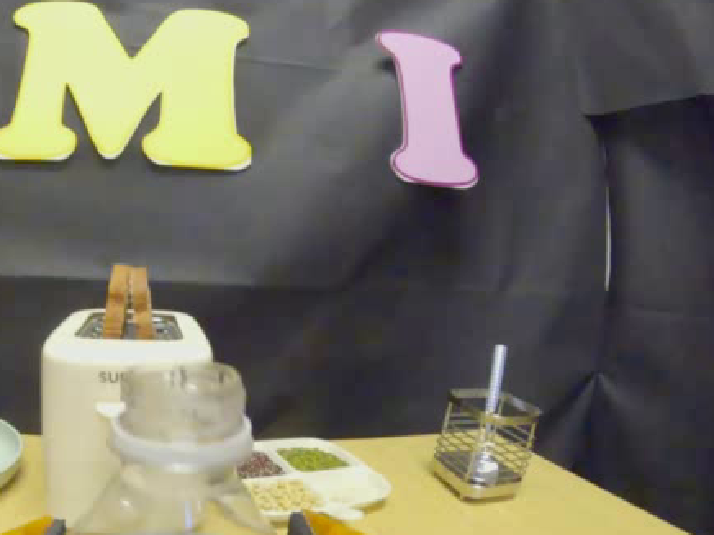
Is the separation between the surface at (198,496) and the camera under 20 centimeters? yes
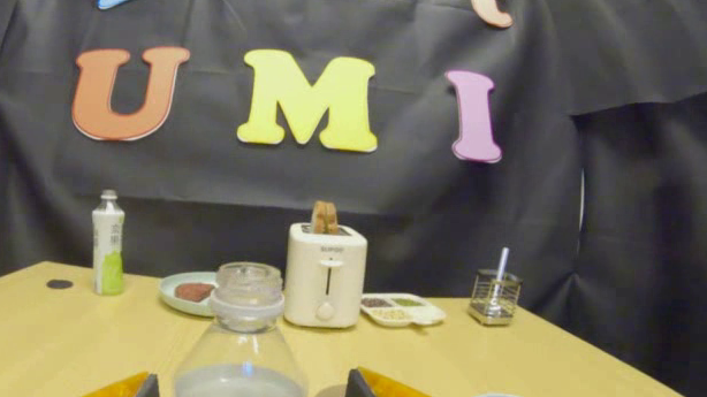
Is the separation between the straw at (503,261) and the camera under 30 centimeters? no
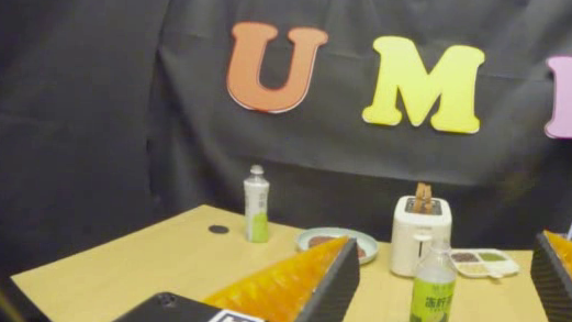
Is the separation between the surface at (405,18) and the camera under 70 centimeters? no
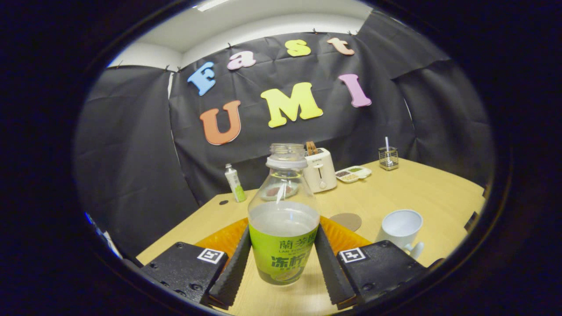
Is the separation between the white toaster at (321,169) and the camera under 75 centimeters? yes
